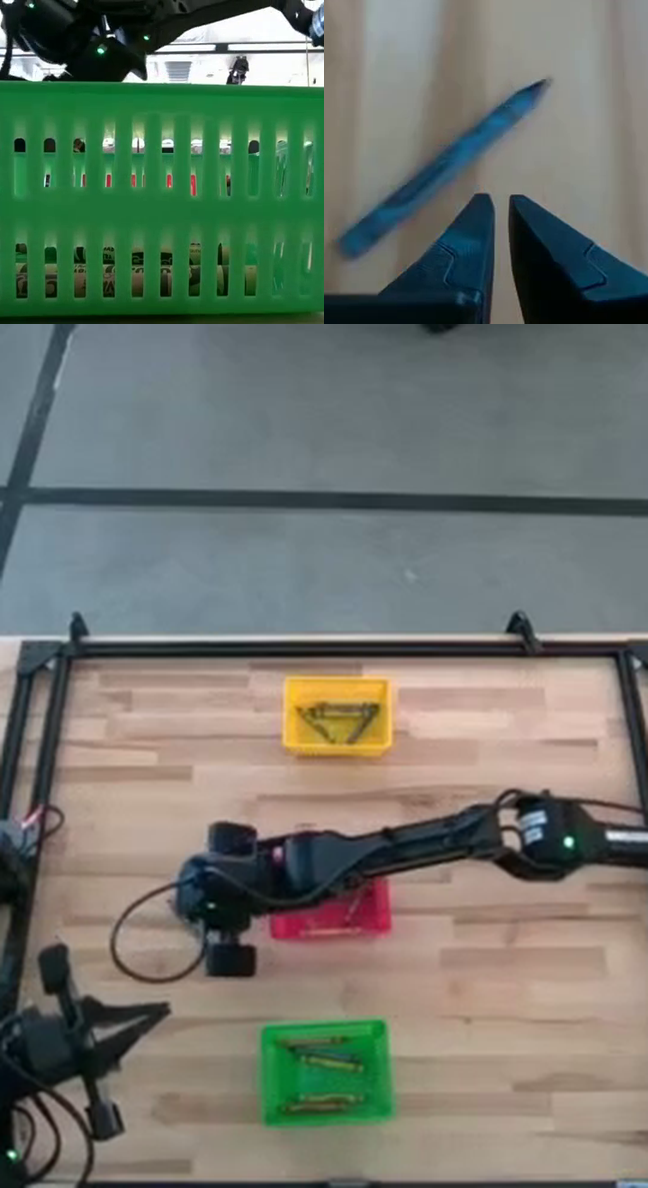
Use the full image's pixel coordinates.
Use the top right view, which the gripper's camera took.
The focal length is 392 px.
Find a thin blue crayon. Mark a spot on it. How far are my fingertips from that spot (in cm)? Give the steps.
Where the fingertips would meet: at (509, 217), depth: about 10.9 cm
Thin blue crayon: at (444, 167), depth: about 11.0 cm
Forward = object depth - fingertip depth = 11.0 - 10.9 = 0.1 cm
Right of the fingertips: about -1.8 cm
Down from the fingertips: about -1.4 cm
Distance = sqrt(forward^2 + right^2 + down^2) = sqrt(0.1^2 + (-1.8)^2 + (-1.4)^2) = 2.3 cm
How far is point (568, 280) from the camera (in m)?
0.063
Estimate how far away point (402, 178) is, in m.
0.108
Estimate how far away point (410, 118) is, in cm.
11.4
